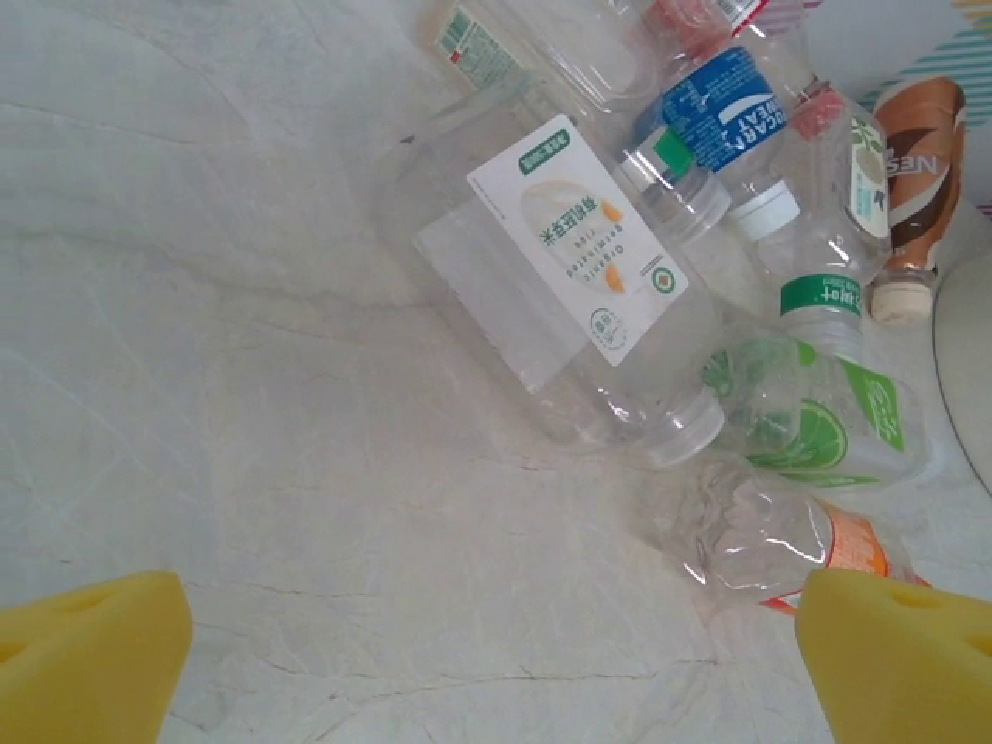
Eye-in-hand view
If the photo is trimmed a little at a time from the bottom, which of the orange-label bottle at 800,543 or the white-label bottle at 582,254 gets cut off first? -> the orange-label bottle
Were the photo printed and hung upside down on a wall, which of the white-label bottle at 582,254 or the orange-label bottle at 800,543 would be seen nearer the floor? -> the white-label bottle
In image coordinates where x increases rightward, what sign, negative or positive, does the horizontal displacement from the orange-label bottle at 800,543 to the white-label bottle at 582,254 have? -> negative
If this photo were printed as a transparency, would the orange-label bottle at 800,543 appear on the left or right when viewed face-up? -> right
